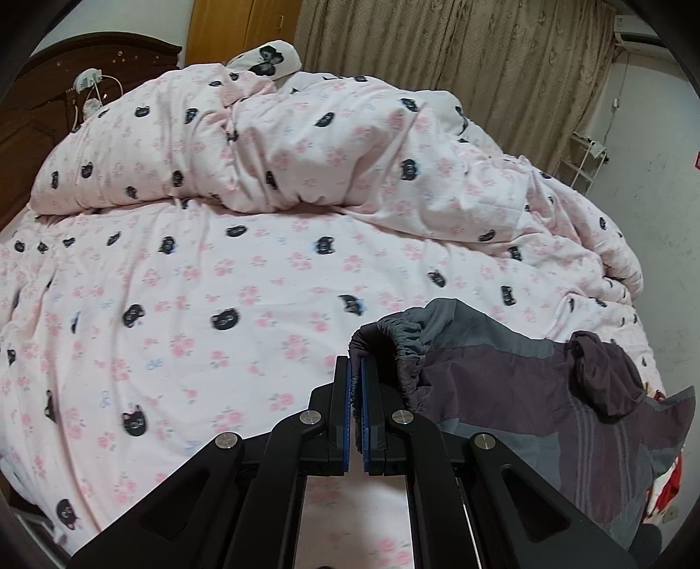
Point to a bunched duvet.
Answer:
[306,145]

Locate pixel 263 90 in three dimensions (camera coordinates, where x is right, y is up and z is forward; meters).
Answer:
(-0.219, 0.513, 0.503)

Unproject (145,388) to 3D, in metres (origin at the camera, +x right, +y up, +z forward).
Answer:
(-0.191, -0.087, 0.184)

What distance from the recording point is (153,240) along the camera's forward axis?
0.30 m

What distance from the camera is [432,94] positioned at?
0.70 m

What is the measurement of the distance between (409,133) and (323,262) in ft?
0.74

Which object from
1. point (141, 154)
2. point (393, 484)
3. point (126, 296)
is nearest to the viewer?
point (393, 484)

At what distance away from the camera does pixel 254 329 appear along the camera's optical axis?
0.26 metres

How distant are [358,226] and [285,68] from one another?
65.1cm

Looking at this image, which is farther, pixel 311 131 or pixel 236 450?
pixel 311 131

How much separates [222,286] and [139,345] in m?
0.12

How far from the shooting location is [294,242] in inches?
14.36

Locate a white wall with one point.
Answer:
[656, 197]

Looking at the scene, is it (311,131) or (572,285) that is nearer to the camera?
(311,131)

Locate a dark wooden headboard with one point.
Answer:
(39,101)

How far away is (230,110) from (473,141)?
799mm

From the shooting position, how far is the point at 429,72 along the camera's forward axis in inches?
51.05

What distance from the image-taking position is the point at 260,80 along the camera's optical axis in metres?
0.48

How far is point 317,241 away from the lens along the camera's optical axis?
1.234 ft

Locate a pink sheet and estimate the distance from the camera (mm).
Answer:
[218,315], 266 mm

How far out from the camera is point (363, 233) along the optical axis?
0.38 m
